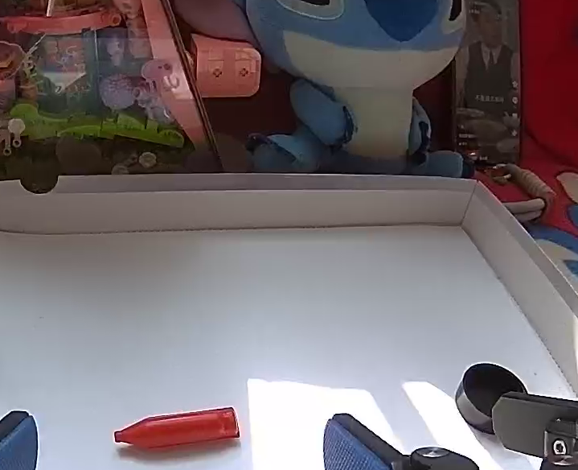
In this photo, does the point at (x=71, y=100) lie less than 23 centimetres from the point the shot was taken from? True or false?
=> False.
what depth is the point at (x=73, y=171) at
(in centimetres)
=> Approx. 32.9 centimetres.
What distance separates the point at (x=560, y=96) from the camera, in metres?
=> Approx. 0.500 metres.
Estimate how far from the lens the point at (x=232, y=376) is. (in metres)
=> Approx. 0.246 metres.
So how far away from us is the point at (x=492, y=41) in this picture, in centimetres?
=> Approx. 45.7 centimetres.
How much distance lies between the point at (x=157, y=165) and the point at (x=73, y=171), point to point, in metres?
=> Approx. 0.049 metres.
